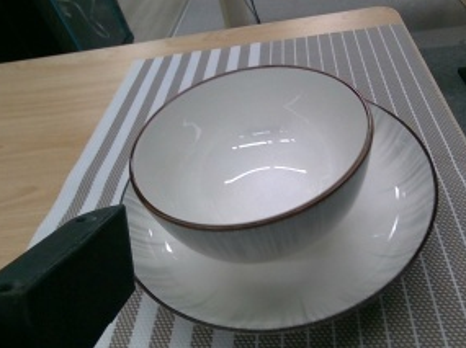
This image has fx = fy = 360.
Before I do anything, I need to know how wide the small bowl located at (275, 116) is.
Options: 11.2 cm | 18.8 cm
11.2 cm
Based on this photo, what's the distance between the white plate located at (286, 293) and the striped placemat located at (429, 339)?
Options: 15.0 cm | 7.2 cm
7.2 cm
